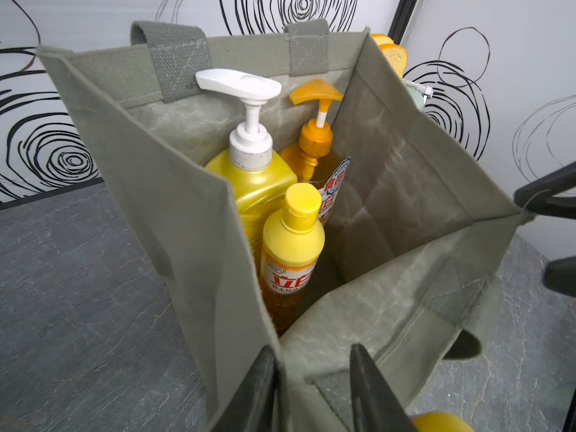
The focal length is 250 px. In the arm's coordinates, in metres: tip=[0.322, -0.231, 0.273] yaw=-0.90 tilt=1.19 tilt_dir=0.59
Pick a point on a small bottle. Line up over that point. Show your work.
Small bottle: at (293, 232)
Where the gripper would land: (292, 377)
Offset right in the image ≈ -0.003 m
Offset up in the image ≈ 0.092 m
Image right, in the arm's axes = (cos(yaw), sin(yaw)) = (cos(-0.90), sin(-0.90)) = (0.622, -0.783)
Image up, in the arm's axes = (-sin(yaw), cos(yaw)) = (0.783, 0.622)
Move = offset right × image right + offset up × image up = -0.003 × (0.622, -0.783) + 0.092 × (0.783, 0.622) = (0.070, 0.060) m
New position = tip + move = (0.322, -0.231) + (0.070, 0.060) = (0.392, -0.171) m
Length of the move = √(0.070² + 0.060²) = 0.092 m
Lined up before moving (within 0.02 m)? 0.092 ≥ 0.02, so no
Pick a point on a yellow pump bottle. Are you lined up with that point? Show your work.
Yellow pump bottle: at (248, 164)
Where the gripper would land: (292, 377)
Offset right in the image ≈ -0.045 m
Offset up in the image ≈ 0.136 m
Image right, in the arm's axes = (cos(yaw), sin(yaw)) = (cos(-0.90), sin(-0.90)) = (0.622, -0.783)
Image up, in the arm's axes = (-sin(yaw), cos(yaw)) = (0.783, 0.622)
Move = offset right × image right + offset up × image up = -0.045 × (0.622, -0.783) + 0.136 × (0.783, 0.622) = (0.078, 0.120) m
New position = tip + move = (0.322, -0.231) + (0.078, 0.120) = (0.400, -0.111) m
Length of the move = √(0.078² + 0.120²) = 0.143 m
Lined up (within 0.02 m)? 0.143 ≥ 0.02, so no
